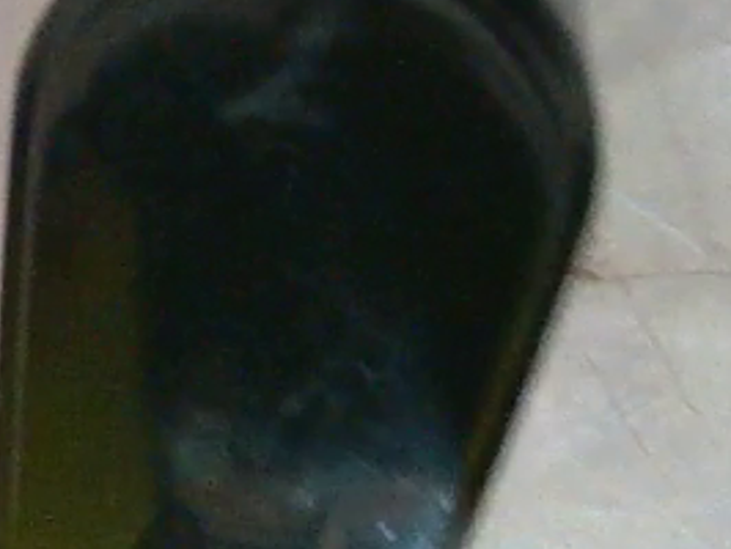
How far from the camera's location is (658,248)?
0.115 metres

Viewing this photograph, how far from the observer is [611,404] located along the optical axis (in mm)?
124

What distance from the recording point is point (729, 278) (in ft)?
0.382

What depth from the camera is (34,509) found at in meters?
0.064

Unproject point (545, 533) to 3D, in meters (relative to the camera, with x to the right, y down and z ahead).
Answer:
(0.020, 0.030, 0.133)

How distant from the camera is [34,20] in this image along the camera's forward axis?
0.342 ft

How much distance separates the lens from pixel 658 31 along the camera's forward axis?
0.104 meters

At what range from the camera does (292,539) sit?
64 mm

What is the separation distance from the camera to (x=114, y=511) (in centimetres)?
6.3

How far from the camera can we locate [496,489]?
0.428 feet
